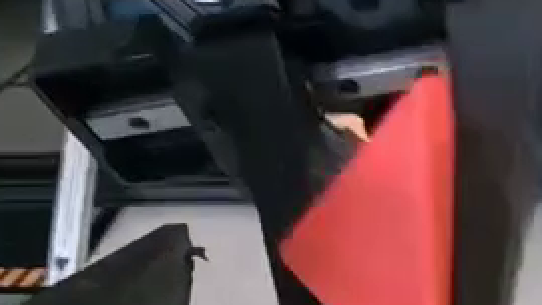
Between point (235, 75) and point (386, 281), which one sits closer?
point (386, 281)

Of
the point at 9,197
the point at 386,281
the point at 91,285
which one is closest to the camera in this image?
the point at 91,285

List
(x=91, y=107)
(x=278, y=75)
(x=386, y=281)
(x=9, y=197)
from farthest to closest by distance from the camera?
1. (x=9, y=197)
2. (x=91, y=107)
3. (x=278, y=75)
4. (x=386, y=281)

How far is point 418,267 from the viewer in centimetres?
11.1

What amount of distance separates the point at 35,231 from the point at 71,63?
1.420 ft

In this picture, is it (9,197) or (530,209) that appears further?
(9,197)

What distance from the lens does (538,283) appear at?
1.414 ft

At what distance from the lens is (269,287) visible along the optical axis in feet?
1.518

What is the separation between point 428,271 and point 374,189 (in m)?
0.017

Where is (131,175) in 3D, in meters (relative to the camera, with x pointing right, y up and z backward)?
(-0.042, -0.007, -0.202)

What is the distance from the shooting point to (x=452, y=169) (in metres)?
0.121

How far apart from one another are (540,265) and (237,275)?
217mm

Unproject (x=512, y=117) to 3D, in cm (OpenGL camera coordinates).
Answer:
(4.7, 0.7, -12.2)

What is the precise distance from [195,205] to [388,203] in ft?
1.548

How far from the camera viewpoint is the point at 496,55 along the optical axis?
0.124 metres

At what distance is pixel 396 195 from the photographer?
111mm

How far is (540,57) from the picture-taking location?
124 mm

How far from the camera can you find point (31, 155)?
0.622 m

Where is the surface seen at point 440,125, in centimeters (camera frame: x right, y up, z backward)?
(3.1, 0.5, -11.8)

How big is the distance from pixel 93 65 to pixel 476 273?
0.103 m

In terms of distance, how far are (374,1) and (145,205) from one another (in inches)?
17.80

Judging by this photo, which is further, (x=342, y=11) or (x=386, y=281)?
(x=342, y=11)

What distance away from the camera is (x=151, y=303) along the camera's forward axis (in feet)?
0.303
